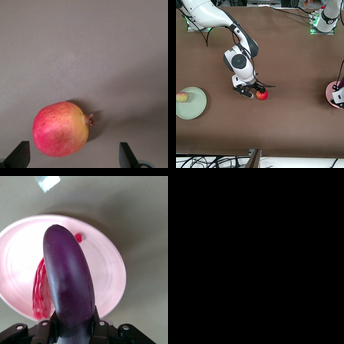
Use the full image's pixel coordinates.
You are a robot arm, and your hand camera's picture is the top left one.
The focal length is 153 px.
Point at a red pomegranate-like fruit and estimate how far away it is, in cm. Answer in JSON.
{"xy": [61, 129], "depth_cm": 18.2}
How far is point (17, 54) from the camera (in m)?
0.258
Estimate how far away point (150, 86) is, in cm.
22.2
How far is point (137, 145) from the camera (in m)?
0.236
